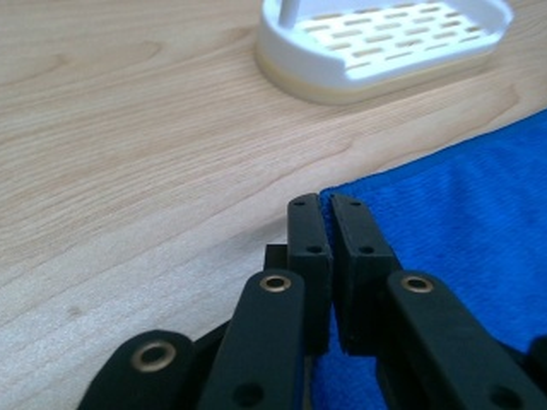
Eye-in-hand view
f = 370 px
Prompt: Of the rack at [387, 43] and the point at [276, 161], which lies nearer to the camera?
Response: The point at [276, 161]

Prompt: Given 5.3 centimeters, is the point at [197, 289] nearer the camera than that? (Y/N)
Response: N

Prompt: So how far away from us is the point at [368, 168] in this picture?
Response: About 16 centimeters

Prompt: In this image, which is closer: the point at [185, 108] or the point at [294, 299]?
Response: The point at [294, 299]

Prompt: Checking: how far is the point at [276, 181] from my camera right now?
Response: About 15 centimeters

Prompt: Report the depth value at the point at [356, 385].
Response: About 9 centimeters

